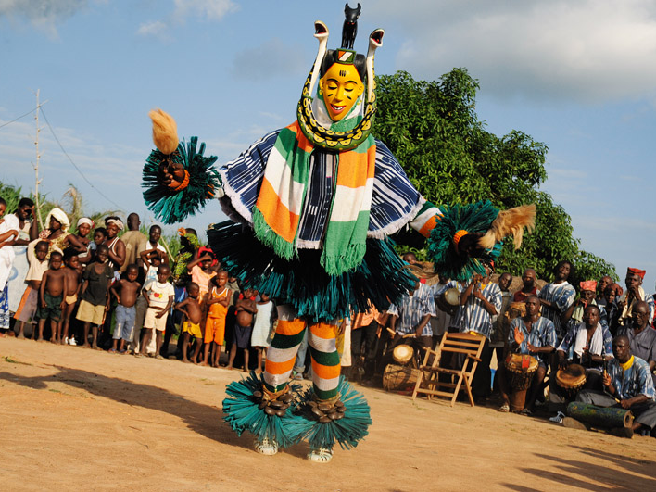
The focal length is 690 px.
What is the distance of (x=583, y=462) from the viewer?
5.95m

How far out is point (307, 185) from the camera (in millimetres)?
4553

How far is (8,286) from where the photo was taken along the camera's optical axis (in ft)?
33.7

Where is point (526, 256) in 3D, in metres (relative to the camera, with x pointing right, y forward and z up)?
(6.15, 21.37, -0.32)

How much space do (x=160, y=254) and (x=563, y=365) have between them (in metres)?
6.58

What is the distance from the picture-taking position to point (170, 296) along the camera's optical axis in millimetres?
10906

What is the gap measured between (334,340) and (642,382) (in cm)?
538

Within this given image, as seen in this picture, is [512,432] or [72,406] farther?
[512,432]

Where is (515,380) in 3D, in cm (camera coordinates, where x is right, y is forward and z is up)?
(257, 948, -184)

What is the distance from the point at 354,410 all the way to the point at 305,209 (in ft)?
4.90

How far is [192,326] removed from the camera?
10.7 metres

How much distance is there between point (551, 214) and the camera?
22.6 meters

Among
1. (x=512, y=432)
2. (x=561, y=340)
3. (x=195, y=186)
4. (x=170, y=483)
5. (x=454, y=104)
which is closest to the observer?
(x=170, y=483)

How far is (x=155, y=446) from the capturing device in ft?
14.2

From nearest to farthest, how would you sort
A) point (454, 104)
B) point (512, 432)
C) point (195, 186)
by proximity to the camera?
point (195, 186), point (512, 432), point (454, 104)

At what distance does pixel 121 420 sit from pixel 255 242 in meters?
1.65

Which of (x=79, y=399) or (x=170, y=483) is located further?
(x=79, y=399)

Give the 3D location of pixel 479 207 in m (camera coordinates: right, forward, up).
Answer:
(1.00, 4.57, 0.26)

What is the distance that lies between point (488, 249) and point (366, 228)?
2.70 ft

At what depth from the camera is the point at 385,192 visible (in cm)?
472

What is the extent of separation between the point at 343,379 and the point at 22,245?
7348 millimetres

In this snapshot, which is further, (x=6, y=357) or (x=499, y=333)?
(x=499, y=333)

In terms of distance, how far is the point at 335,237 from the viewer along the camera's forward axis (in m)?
4.42
